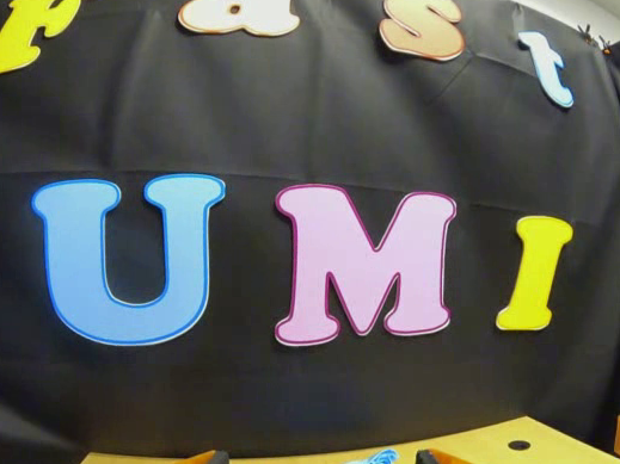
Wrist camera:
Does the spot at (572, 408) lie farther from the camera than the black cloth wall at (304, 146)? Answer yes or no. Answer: yes
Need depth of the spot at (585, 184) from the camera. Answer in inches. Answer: around 31 in
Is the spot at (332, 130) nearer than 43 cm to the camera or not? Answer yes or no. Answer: no
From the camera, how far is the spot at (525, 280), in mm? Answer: around 754 mm
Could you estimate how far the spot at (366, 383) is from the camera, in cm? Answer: around 68 cm
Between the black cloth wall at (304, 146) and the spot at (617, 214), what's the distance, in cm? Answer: around 86 cm
